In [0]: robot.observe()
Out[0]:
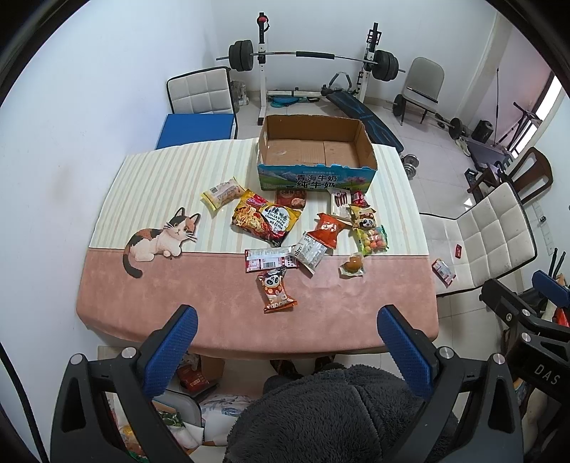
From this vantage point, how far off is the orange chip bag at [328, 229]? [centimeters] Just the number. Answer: 56.2
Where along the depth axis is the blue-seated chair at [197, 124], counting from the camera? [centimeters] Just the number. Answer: 106.7
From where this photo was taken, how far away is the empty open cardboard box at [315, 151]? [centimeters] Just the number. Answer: 71.9
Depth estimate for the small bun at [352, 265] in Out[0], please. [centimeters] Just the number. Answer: 53.9
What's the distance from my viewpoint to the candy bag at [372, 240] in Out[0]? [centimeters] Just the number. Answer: 56.2
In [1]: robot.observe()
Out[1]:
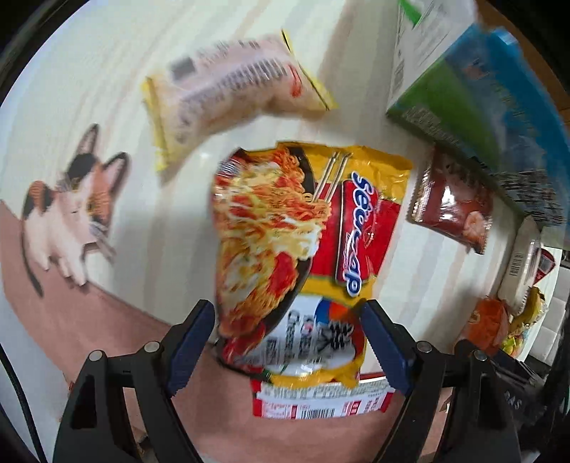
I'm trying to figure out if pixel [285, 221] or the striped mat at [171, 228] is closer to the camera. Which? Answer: pixel [285, 221]
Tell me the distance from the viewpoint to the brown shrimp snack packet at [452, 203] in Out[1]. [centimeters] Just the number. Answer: 12.3
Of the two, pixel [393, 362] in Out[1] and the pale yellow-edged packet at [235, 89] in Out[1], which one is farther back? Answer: pale yellow-edged packet at [235, 89] in Out[1]
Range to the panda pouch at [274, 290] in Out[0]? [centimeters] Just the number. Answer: 50.1
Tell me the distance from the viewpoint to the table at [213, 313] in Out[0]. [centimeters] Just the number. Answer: 50.5
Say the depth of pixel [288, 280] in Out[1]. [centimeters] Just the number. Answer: 10.8
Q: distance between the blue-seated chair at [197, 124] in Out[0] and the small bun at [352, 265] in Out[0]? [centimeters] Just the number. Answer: 114.1
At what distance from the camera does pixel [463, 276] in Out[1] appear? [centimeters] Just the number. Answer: 13.4
